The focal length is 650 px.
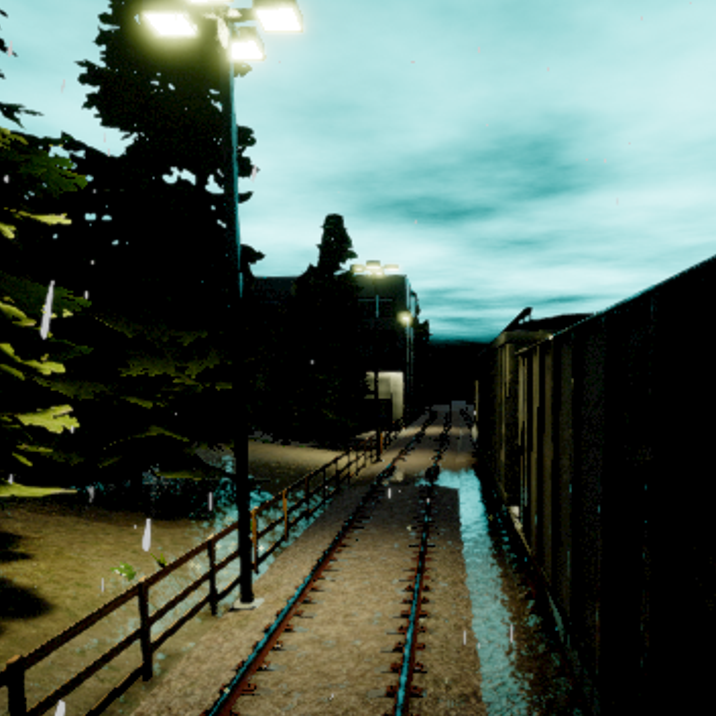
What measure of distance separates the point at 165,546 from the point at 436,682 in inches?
329

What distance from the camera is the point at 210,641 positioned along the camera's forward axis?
9.70 meters

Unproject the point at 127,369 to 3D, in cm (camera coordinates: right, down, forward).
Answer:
(-562, 42, 1667)

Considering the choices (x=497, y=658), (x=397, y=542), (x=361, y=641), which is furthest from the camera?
(x=397, y=542)

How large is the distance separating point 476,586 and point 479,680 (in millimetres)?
4052

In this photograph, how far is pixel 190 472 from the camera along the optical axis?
677 inches

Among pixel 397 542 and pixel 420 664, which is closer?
pixel 420 664

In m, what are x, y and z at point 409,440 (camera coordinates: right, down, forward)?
(3.80, 6.14, 46.34)

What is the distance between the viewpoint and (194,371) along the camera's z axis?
17.3 m

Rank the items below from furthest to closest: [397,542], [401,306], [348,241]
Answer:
[401,306], [348,241], [397,542]

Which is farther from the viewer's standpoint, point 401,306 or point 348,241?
point 401,306

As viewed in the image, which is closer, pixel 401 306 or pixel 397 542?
pixel 397 542

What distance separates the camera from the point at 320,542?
1572 centimetres

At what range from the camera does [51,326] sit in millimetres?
17140

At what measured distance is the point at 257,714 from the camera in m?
7.16

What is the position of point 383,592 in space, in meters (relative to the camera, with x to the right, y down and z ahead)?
(0.47, 4.39, 11.55)

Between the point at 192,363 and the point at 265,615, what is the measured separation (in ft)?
28.2

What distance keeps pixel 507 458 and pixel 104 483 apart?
12848 mm

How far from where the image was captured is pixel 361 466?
30.3 meters

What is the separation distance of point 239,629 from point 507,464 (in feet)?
18.9

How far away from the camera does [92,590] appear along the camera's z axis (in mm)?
10737

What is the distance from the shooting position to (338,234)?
42.7 metres

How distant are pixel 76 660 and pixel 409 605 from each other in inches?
204
